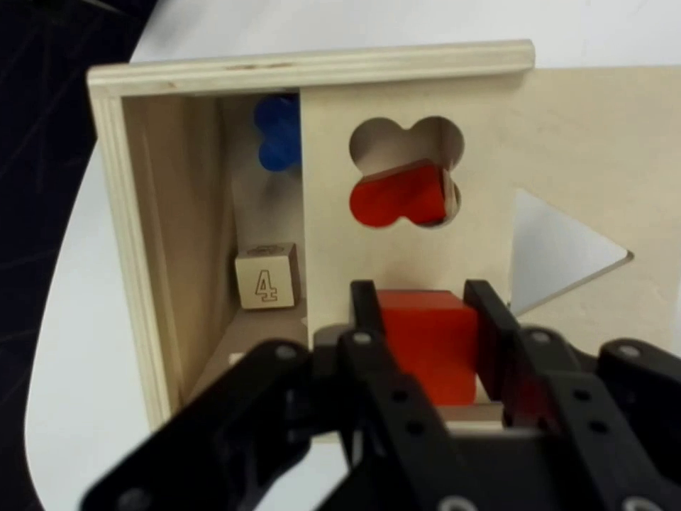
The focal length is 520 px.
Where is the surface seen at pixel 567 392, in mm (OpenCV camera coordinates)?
(42, 26, 99)

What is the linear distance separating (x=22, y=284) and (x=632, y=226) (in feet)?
4.13

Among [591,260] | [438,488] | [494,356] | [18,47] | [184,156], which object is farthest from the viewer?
[18,47]

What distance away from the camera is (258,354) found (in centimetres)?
11.7

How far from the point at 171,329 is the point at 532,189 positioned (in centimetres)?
14.1

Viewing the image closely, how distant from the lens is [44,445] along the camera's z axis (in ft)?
1.20

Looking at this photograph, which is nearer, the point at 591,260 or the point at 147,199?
the point at 147,199

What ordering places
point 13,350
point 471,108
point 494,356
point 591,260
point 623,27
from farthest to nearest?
point 13,350, point 591,260, point 623,27, point 471,108, point 494,356

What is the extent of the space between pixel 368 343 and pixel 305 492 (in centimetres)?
29.2

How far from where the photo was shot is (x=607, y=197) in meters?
0.18

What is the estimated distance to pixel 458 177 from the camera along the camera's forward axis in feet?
0.60

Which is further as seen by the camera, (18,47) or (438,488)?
(18,47)

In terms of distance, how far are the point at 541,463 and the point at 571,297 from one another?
12.1 cm

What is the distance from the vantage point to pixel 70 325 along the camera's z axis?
13.33 inches

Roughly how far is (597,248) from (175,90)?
262 mm

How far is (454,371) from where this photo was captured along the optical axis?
156 millimetres

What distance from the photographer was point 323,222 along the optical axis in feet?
0.62

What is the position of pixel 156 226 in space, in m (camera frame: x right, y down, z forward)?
(-0.067, -0.010, 0.186)

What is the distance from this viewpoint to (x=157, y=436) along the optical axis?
0.09 metres

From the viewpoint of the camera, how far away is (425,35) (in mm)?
285

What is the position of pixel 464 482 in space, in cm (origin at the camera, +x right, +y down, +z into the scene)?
(1.8, 3.2, 7.4)

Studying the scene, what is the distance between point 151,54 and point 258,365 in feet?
0.80

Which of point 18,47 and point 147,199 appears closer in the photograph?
point 147,199
